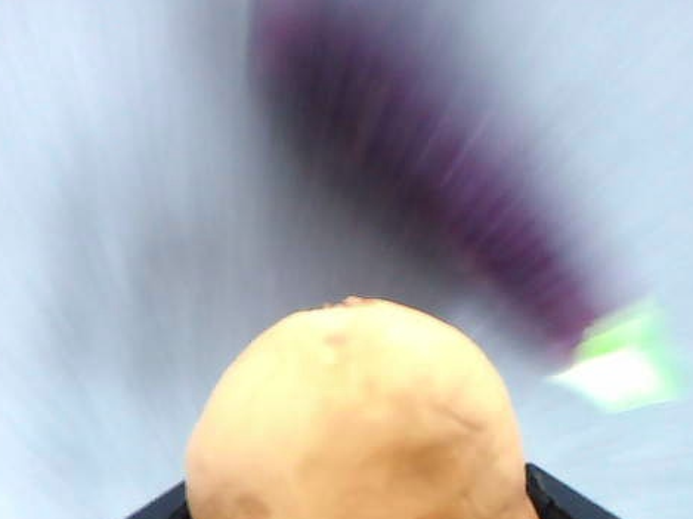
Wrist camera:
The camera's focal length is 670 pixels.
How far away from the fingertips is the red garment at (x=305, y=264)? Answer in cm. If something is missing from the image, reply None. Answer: None
tool tip to the potato at (x=367, y=500), distance please
Answer in cm. If something is missing from the image, reply None. Answer: around 4.1 cm
